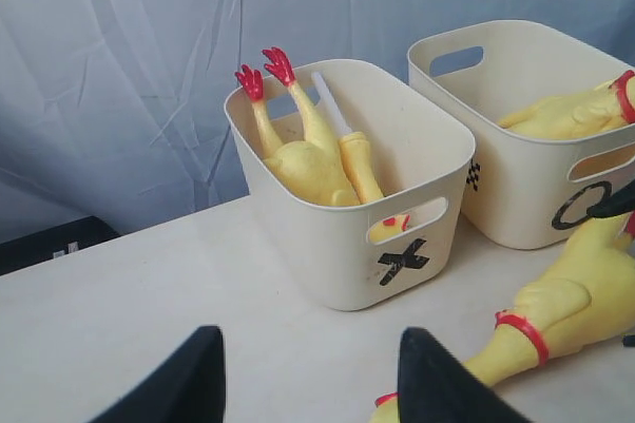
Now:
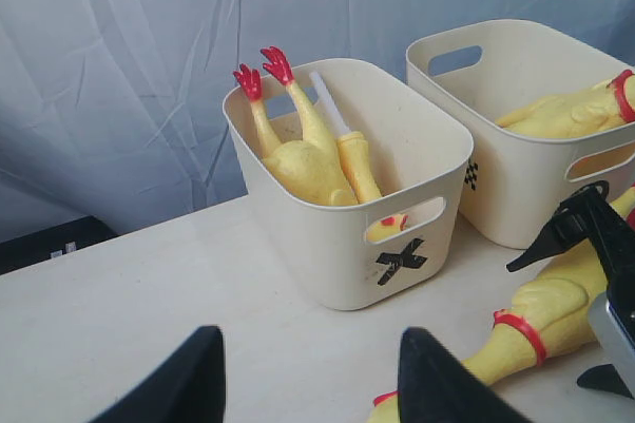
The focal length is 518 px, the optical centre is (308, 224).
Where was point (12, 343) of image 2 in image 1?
[14, 343]
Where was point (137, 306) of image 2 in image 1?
[139, 306]
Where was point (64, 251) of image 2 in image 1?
[67, 251]
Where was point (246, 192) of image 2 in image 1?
[248, 192]
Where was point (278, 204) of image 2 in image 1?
[281, 204]
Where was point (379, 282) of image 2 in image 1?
[381, 282]
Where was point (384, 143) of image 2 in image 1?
[386, 144]
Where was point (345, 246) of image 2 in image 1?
[347, 246]
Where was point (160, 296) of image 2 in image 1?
[162, 297]
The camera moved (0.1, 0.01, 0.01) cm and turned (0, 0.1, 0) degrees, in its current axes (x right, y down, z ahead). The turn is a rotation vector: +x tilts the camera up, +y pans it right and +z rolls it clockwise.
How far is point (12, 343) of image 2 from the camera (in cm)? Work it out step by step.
Match in image 1: (14, 343)
Lens distortion: small
With the camera's turn undone = (14, 343) rotated by (0, -0.1, 0) degrees = (13, 343)
Disparity in x = 13 - 12 = 1 px, too small to triangulate
Depth ≈ 52.2 cm
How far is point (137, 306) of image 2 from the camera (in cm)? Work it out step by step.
Match in image 1: (139, 306)
Lens distortion: small
With the camera's turn undone = (139, 306) rotated by (0, -0.1, 0) degrees = (138, 306)
Disparity in x = 138 - 137 = 1 px, too small to triangulate
Depth ≈ 54.5 cm
